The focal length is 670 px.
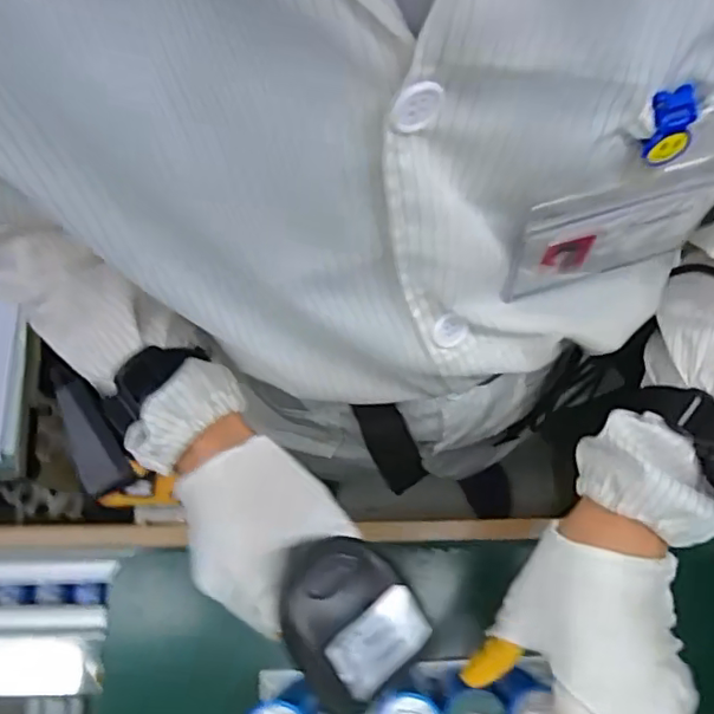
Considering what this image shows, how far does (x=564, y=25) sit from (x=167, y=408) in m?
0.27

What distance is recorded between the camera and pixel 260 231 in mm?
269

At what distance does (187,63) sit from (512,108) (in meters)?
0.11

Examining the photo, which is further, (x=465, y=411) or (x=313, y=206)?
(x=465, y=411)

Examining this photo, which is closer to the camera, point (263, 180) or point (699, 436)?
point (263, 180)

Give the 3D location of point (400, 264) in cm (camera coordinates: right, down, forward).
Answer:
(1.9, -3.8, 28.1)

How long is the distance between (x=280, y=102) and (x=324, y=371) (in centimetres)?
16.1

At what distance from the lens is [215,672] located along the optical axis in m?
0.58

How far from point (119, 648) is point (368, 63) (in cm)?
51.4

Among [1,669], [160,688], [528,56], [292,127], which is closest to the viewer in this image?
[528,56]

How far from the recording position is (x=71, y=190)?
0.28m

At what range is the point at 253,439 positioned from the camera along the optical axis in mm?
378

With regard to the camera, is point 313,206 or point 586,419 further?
point 586,419

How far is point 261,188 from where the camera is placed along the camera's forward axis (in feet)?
0.83

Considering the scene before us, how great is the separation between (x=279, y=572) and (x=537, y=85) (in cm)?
25.2

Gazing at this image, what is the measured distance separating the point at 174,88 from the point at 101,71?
2.6 cm

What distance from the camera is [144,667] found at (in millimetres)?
555

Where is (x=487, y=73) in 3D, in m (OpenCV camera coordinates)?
(0.042, -0.089, 0.212)

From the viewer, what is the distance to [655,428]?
33.6cm

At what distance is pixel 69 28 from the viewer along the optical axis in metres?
0.22

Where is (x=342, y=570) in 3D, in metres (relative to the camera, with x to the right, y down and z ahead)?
(-0.006, 0.103, 0.320)

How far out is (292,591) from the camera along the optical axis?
1.045ft

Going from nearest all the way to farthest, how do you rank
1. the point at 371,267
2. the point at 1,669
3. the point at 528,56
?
the point at 528,56 < the point at 371,267 < the point at 1,669
